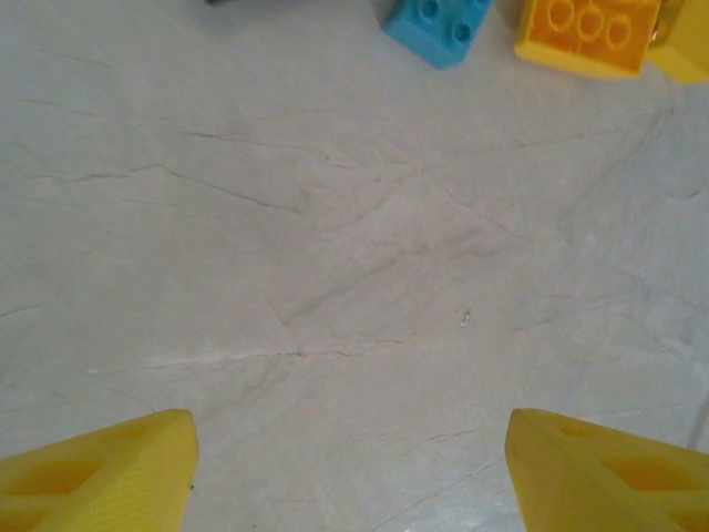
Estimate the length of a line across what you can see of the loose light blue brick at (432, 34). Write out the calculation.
True size ≈ 3.6 cm
Opposite edges: (386, 34), (475, 34)
Size in pixels = 475 - 386 = 89 px
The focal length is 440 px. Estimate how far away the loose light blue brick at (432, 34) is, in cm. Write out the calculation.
Depth = focal length × true size / size in pixels = 440 × 3.6 / 89 = 17.8 cm
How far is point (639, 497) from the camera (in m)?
0.058
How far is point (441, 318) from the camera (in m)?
0.225
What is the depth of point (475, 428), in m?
0.252
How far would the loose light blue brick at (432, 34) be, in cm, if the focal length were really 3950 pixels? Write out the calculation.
Depth = focal length × true size / size in pixels = 3950 × 3.6 / 89 = 159.8 cm
